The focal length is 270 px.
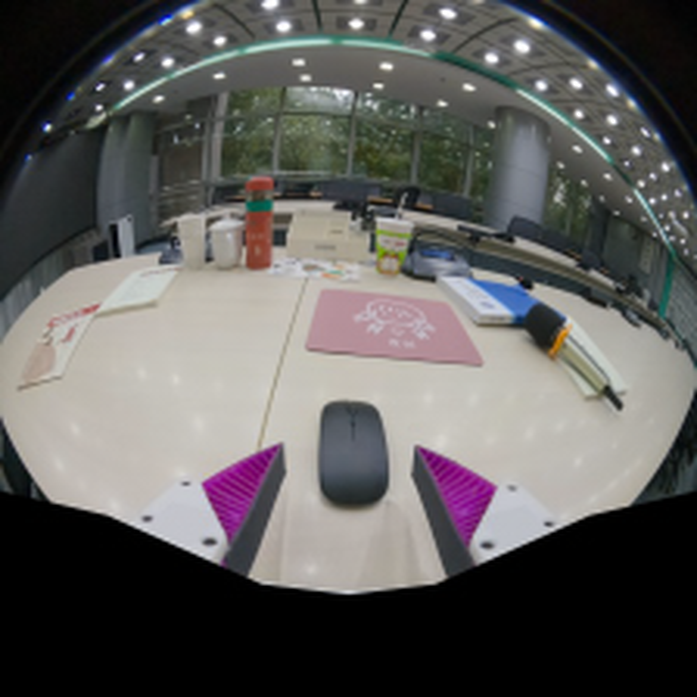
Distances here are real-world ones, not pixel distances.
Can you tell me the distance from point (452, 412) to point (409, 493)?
0.118 metres

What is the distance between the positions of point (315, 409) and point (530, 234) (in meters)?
3.987

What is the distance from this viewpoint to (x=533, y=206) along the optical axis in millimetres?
2907

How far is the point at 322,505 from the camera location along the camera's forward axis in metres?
0.189

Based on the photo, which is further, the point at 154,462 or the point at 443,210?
the point at 443,210

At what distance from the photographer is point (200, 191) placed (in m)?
3.995

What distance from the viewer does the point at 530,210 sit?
9.654 feet

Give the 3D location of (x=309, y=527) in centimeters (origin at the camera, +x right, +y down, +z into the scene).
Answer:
(-3.0, 13.6, 17.2)

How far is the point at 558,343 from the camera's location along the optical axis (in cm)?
37.5

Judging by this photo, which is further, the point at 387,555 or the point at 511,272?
the point at 511,272

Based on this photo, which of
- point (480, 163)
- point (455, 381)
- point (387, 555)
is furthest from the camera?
point (480, 163)

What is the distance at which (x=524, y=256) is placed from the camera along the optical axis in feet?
5.756

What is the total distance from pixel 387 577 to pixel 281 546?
8.1 centimetres

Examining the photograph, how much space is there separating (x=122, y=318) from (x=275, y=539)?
0.485 m

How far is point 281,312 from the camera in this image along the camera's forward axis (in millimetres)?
440

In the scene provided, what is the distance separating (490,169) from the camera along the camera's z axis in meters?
4.278

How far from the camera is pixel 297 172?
4255 mm

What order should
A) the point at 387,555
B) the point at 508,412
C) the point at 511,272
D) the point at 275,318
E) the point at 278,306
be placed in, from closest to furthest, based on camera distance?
the point at 387,555
the point at 508,412
the point at 275,318
the point at 278,306
the point at 511,272

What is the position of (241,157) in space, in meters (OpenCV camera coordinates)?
(-2.029, -3.582, 3.864)

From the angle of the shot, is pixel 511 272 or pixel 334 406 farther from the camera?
pixel 511 272

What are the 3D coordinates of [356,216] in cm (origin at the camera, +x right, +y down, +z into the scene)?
(2.1, -38.7, 73.8)

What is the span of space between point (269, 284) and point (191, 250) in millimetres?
260

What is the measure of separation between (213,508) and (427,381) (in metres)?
0.291
